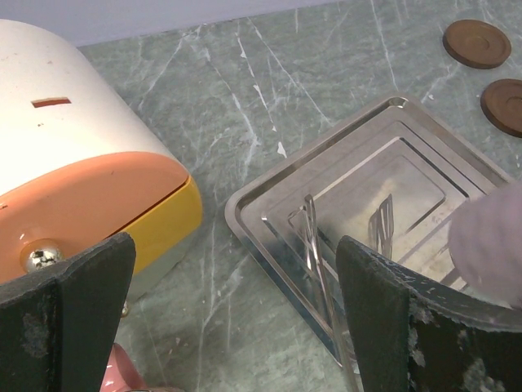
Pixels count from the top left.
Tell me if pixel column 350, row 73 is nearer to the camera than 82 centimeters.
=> yes
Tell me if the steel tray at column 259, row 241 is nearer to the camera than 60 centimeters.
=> yes
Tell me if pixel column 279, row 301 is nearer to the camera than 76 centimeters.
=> yes
